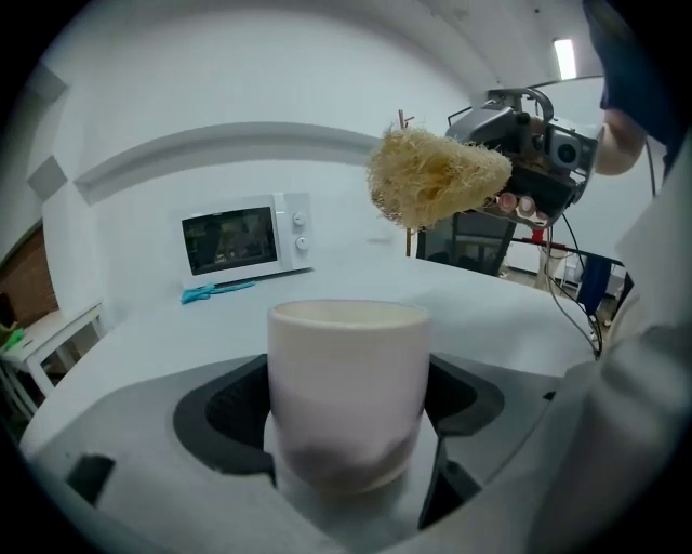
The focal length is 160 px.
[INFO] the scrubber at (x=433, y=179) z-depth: 7.1 cm.
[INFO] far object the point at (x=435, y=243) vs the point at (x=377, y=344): The point at (x=435, y=243).
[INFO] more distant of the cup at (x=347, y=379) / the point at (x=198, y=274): The point at (x=198, y=274).
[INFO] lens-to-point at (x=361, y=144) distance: 92.6 cm.
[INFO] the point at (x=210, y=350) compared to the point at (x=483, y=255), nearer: The point at (x=210, y=350).
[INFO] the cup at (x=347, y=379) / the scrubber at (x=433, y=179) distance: 10.3 cm.
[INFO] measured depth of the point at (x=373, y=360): 6.1 cm.
